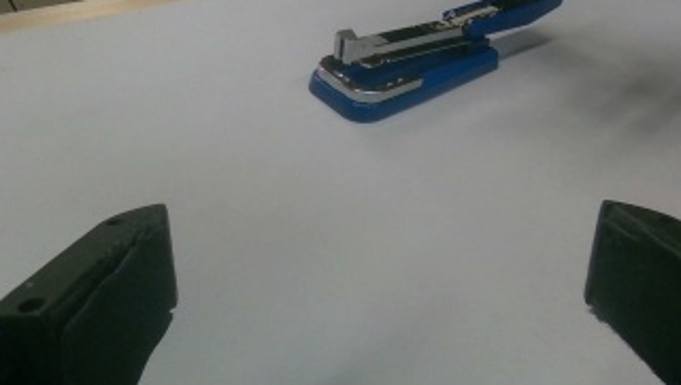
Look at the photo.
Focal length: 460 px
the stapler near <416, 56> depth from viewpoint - 0.282 m
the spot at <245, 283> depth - 0.178 m
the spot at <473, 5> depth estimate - 0.323 m
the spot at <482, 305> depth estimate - 0.178 m
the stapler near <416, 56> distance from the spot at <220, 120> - 0.123 m
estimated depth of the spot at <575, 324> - 0.174 m
